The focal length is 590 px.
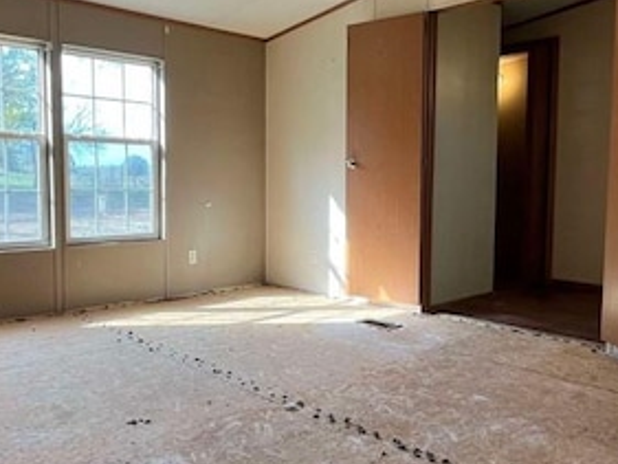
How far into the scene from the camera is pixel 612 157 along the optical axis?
3.45 meters

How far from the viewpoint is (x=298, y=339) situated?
374 cm

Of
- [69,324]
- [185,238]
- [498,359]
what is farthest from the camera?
[185,238]

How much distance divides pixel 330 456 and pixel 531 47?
483 cm

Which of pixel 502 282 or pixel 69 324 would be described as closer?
pixel 69 324

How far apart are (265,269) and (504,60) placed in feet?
10.3

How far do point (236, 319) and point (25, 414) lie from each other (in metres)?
1.91

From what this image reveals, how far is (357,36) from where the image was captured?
4.69 meters

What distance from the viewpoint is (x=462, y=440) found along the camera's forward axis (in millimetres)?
2298

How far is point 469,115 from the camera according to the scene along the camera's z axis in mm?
4788

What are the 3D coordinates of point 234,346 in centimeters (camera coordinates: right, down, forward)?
(-46, 70, 359)

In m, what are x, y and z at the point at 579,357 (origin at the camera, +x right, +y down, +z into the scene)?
(1.53, 0.71, 3.38)

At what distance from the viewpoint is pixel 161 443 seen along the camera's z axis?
2.26 metres

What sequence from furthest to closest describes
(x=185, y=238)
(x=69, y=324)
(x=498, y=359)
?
(x=185, y=238), (x=69, y=324), (x=498, y=359)

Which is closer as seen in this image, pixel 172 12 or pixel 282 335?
pixel 282 335

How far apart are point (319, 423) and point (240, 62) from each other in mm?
3848

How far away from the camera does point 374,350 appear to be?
3.50m

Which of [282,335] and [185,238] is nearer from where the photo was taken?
[282,335]

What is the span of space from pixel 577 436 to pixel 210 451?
1434 millimetres

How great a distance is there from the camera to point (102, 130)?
4.64 meters

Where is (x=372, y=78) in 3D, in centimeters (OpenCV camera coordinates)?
(49, -119, 461)

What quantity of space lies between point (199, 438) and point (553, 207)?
4.46 meters

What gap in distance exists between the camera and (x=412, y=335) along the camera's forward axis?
3.85 m
